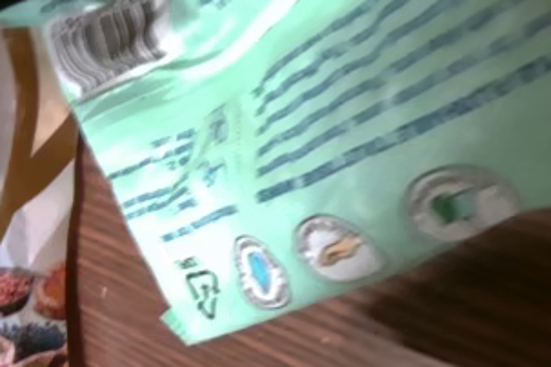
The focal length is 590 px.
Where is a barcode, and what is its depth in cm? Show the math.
Position in the image: (104, 40)
Opposite edges: (102, 10), (129, 73)
Size in pixels = √((129 − 102)² + (73 − 10)²) = 69 px
Actual size ≈ 1.0 cm
Depth = focal length × actual size / size in pixels = 590 × 1.0 / 69 = 8.6 cm
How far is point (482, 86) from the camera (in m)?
0.066
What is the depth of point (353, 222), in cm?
7.8
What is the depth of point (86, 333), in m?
0.157
